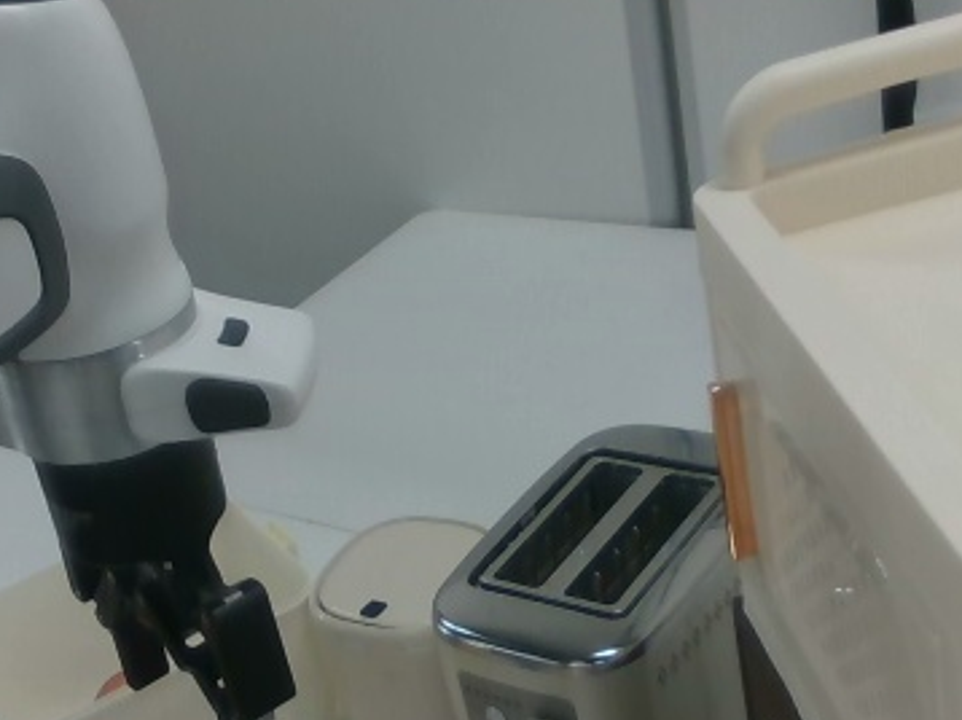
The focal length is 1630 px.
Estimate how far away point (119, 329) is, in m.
0.615
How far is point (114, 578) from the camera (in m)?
0.717
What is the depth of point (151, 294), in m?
0.620
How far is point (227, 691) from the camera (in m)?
0.688
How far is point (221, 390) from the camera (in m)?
0.628
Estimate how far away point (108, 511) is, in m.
0.660
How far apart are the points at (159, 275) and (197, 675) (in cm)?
18.0
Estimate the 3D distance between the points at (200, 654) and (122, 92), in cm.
24.1
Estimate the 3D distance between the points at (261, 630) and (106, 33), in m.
0.244
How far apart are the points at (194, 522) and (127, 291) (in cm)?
11.0
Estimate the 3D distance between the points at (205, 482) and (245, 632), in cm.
6.5
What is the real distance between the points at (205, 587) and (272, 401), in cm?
9.7
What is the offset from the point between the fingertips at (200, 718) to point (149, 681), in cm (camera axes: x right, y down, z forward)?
-2.8, -1.5, 2.9
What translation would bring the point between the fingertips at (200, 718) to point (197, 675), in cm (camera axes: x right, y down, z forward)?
0.6, -2.6, -6.4
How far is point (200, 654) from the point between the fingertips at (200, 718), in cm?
7.7
